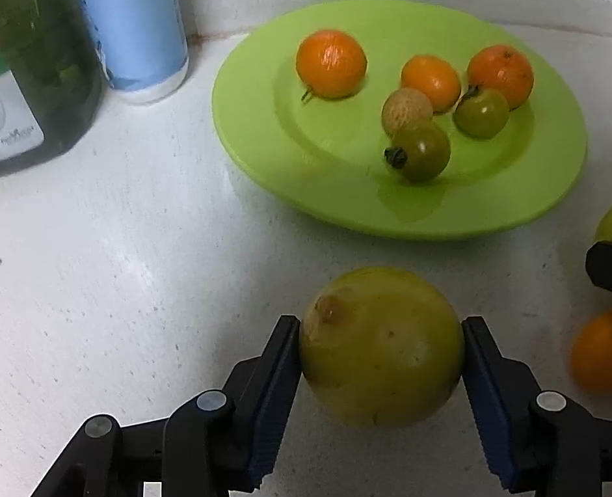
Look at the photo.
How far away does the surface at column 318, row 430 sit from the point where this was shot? 136 mm.
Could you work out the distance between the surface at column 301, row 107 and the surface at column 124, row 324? 148 mm.
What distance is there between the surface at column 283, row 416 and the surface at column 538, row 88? 241 mm.
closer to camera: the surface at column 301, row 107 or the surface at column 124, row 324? The surface at column 124, row 324.
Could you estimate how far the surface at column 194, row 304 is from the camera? 166 mm.
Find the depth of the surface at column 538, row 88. 210 mm.
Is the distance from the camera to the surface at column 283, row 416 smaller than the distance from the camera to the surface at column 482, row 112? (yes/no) Yes.
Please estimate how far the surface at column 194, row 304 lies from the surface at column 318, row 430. 72 mm.
